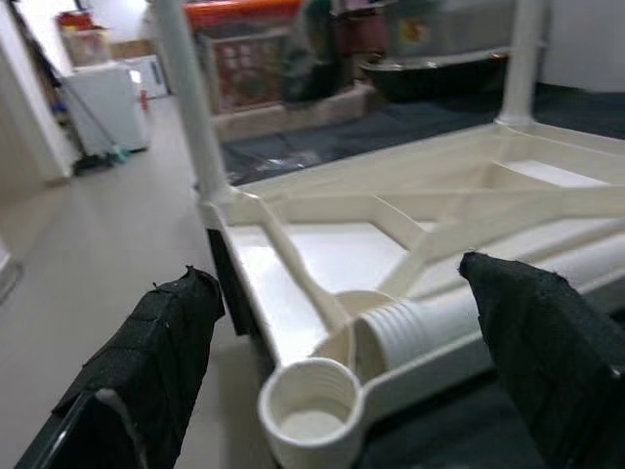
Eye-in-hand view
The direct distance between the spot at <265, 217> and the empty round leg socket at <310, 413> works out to 27.0 centimetres.
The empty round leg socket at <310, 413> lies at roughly 22.7 centimetres from the camera.
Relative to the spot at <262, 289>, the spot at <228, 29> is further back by 75.7 centimetres.
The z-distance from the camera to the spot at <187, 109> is 42.8 centimetres.
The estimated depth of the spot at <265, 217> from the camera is 46.3 centimetres.
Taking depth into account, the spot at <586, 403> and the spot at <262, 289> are 29.5 centimetres apart.
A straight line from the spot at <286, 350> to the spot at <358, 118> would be 72.0 centimetres long.
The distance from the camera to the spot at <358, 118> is 90.3 centimetres.
